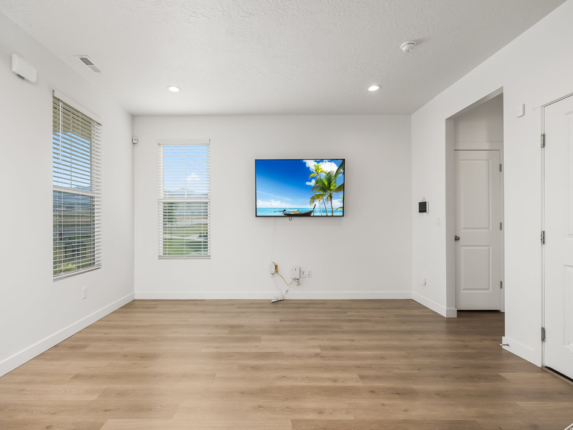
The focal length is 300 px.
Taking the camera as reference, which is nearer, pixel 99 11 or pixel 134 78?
pixel 99 11

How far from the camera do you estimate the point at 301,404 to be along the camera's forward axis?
1908 millimetres

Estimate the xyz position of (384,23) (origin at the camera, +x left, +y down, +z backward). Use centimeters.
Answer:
(-79, -155, -244)

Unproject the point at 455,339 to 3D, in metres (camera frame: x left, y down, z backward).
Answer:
(-1.70, 1.25, -3.04)

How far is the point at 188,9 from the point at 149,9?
0.30 meters

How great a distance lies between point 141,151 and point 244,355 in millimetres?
3478

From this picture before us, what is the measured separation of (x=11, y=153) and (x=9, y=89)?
50cm

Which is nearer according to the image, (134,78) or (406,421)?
(406,421)

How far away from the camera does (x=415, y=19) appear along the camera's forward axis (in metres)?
2.40

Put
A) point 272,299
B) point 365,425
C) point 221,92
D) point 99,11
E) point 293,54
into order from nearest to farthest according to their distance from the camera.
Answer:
point 365,425
point 99,11
point 293,54
point 221,92
point 272,299

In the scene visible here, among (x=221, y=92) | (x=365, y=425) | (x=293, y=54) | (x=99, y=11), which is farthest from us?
(x=221, y=92)

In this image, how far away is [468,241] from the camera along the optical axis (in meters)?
3.96

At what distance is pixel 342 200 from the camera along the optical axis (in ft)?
14.9

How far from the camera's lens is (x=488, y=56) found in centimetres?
297

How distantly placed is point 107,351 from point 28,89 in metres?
2.40

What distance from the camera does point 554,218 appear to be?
7.62 ft

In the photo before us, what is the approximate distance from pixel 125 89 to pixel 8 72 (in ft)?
4.51

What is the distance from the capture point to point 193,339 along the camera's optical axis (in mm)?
3012

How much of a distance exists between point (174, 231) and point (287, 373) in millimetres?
3047

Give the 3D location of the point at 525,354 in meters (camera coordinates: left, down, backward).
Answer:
(-2.03, 1.18, -2.57)

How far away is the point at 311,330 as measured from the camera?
3257 mm

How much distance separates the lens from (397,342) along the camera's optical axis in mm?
2954
